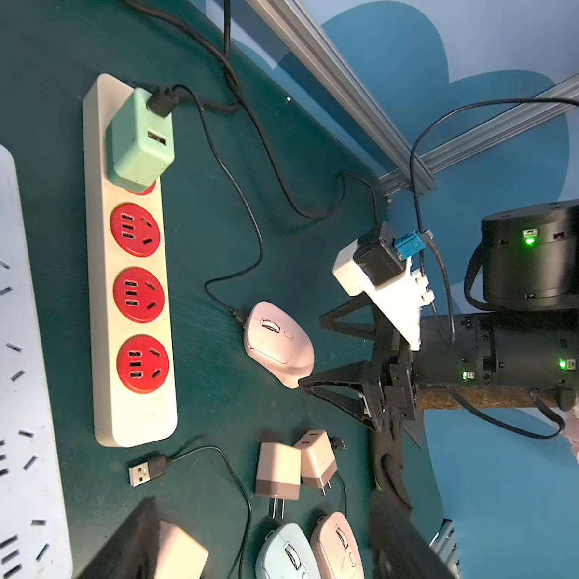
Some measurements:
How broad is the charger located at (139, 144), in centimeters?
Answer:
A grasp on the charger located at (139, 144) requires a jaw opening of about 4.2 centimeters.
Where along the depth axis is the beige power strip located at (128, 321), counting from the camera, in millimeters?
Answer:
Relative to the camera, the beige power strip located at (128, 321) sits at a depth of 209 millimeters.
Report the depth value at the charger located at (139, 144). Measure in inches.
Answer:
The charger located at (139, 144) appears at a camera distance of 7.5 inches.
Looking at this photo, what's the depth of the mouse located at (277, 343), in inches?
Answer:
The mouse located at (277, 343) lies at roughly 12.8 inches from the camera.
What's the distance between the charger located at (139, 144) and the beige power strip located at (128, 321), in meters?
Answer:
The real-world distance between the charger located at (139, 144) and the beige power strip located at (128, 321) is approximately 0.100 meters.
